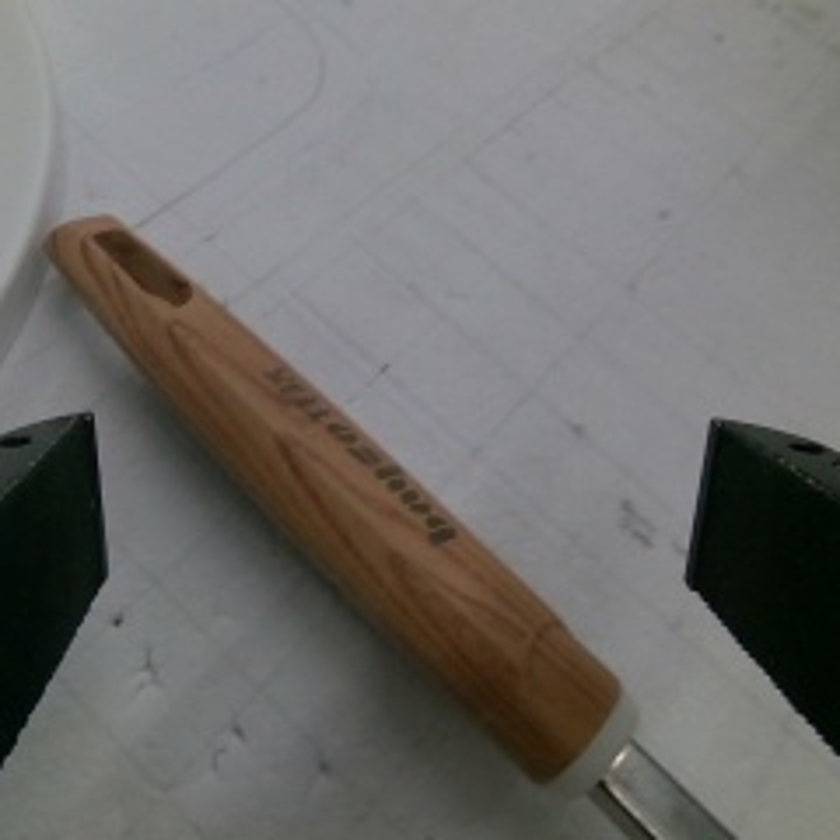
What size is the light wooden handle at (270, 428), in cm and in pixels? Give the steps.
Actual size ≈ 12.3 cm
Endpoints: (62, 224), (609, 760)
Size in pixels = √((609 − 62)² + (760 − 224)²) = 766 px
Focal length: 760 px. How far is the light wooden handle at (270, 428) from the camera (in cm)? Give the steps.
Distance = focal length × actual size / size in pixels = 760 × 12.3 / 766 = 12.2 cm
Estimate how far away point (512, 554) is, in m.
0.138
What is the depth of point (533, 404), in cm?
15.3
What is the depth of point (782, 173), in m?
0.203
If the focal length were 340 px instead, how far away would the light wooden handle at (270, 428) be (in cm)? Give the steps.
Distance = focal length × actual size / size in pixels = 340 × 12.3 / 766 = 5.5 cm
